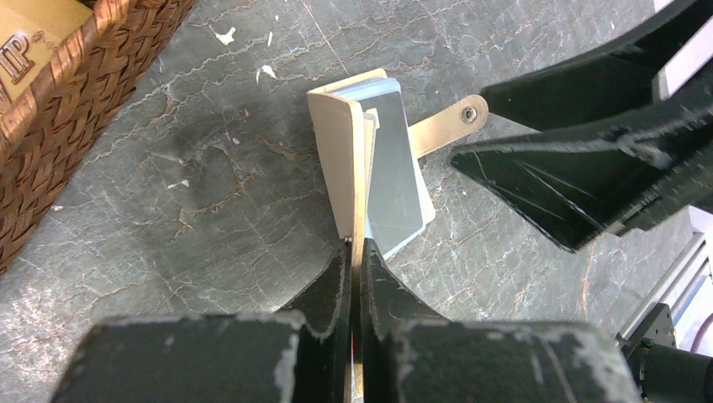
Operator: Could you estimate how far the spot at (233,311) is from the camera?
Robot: 17.6 cm
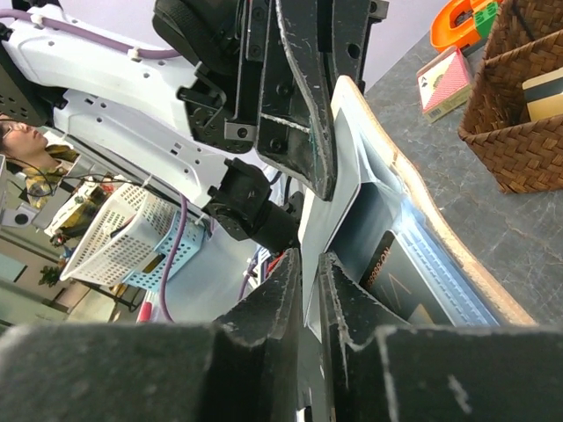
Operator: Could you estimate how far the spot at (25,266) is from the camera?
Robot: 454.7 cm
